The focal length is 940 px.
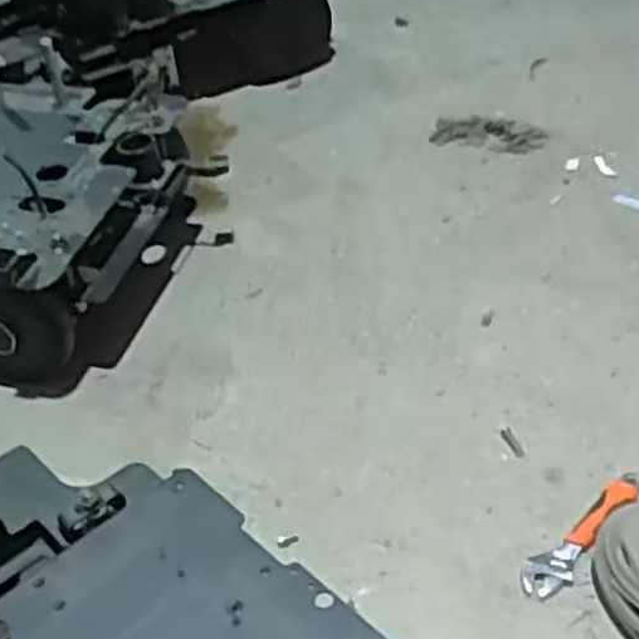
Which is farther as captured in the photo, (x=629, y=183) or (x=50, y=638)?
(x=629, y=183)

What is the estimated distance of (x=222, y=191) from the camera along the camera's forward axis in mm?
1347

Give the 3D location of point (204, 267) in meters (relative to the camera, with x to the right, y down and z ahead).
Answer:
(-0.153, -0.068, 1.262)

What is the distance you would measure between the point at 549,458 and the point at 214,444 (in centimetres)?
37.0

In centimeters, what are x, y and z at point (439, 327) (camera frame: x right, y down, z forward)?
(14.9, 1.1, 115.6)

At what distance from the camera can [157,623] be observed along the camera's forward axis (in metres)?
0.70

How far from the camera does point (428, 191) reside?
1.34 m

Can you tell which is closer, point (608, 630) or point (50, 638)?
point (50, 638)

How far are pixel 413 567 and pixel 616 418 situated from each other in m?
0.30

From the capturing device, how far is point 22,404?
1097 millimetres

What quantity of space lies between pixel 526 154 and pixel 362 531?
68.8 centimetres

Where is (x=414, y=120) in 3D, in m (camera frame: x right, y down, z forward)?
(0.155, -0.322, 1.549)

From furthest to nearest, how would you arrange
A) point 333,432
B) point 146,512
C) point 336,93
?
point 336,93 → point 333,432 → point 146,512

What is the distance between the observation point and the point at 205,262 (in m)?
1.27

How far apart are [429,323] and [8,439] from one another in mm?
511

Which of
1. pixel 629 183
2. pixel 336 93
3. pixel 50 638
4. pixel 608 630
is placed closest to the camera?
pixel 50 638

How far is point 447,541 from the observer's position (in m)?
0.94

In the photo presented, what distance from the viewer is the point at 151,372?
1135 mm

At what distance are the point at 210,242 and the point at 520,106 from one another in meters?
0.54

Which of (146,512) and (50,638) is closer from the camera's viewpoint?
(50,638)

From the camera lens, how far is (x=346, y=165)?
1.36 m

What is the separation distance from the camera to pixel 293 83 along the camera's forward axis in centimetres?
152.5

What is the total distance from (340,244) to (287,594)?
619 millimetres
